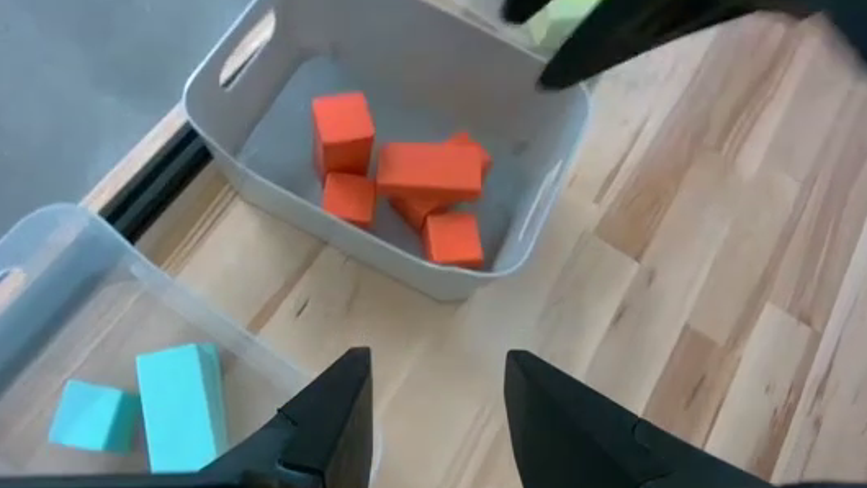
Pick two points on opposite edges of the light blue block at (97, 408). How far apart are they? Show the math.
Physical size: about 3.1 cm
Edge pixels: (87, 449), (103, 386)
Apparent size = sqrt((103 - 87)^2 + (449 - 386)^2) = 65 px
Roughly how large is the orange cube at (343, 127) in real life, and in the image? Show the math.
Physical size: about 4.4 cm
Edge pixels: (342, 94), (345, 173)
Apparent size = sqrt((345 - 342)^2 + (173 - 94)^2) = 79 px
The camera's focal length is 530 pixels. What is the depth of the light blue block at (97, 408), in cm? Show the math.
Depth = focal length * physical size / apparent size = 530 * 3.1 / 65 = 25.3 cm
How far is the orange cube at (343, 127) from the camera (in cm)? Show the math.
Depth = focal length * physical size / apparent size = 530 * 4.4 / 79 = 29.5 cm
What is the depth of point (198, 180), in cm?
33.9
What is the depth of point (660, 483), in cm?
5.8
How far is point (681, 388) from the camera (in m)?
0.333
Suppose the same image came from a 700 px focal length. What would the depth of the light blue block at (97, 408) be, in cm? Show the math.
Depth = focal length * physical size / apparent size = 700 * 3.1 / 65 = 33.4 cm
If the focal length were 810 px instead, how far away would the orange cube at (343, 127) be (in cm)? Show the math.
Depth = focal length * physical size / apparent size = 810 * 4.4 / 79 = 45.1 cm
